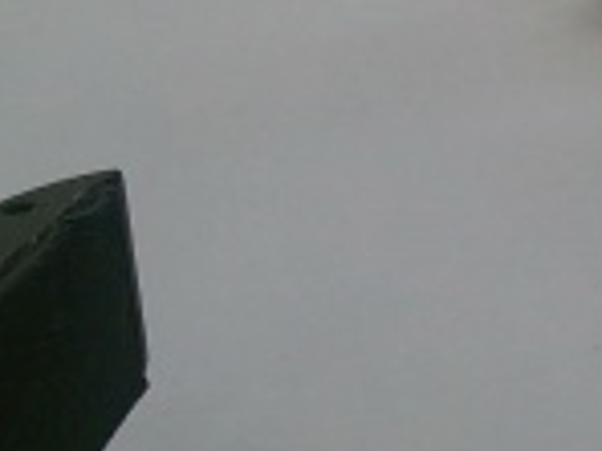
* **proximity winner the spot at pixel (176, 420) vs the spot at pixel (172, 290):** The spot at pixel (176, 420)
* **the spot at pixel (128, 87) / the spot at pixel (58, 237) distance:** 9.6 inches
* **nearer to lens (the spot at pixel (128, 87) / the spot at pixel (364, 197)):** The spot at pixel (364, 197)
